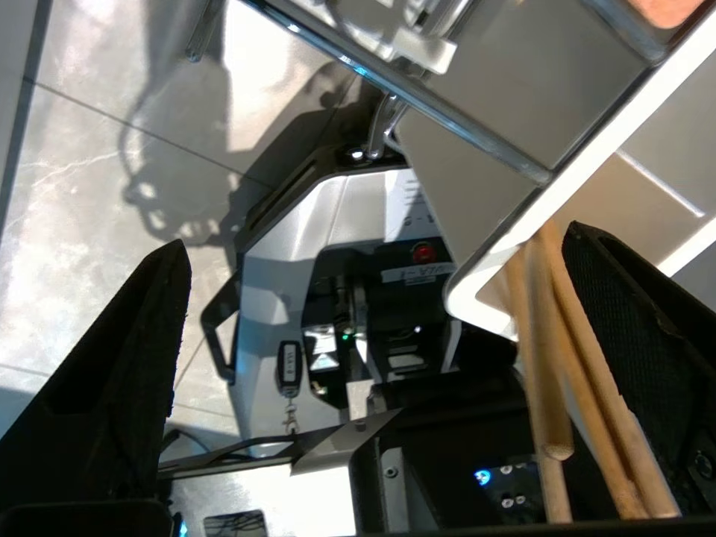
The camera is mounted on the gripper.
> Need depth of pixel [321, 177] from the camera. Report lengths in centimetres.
52.5 cm.
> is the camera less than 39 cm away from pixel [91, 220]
No.
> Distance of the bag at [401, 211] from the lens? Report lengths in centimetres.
Not in this picture.
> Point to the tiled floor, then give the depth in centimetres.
[89, 186], 74.3 cm
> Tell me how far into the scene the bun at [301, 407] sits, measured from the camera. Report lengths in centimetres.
No bun visible.
